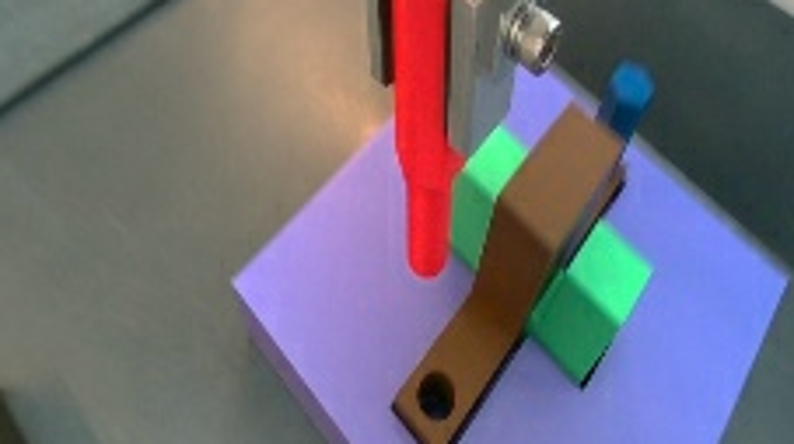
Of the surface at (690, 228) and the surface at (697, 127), the surface at (697, 127) is lower.
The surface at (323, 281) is 0.053 metres above the table.
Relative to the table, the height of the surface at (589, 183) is 0.132 metres.
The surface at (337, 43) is 0.000 metres above the table.
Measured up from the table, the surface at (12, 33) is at 0.026 metres.
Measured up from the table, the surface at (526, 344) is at 0.052 metres.
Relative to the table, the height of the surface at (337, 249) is 0.053 metres.
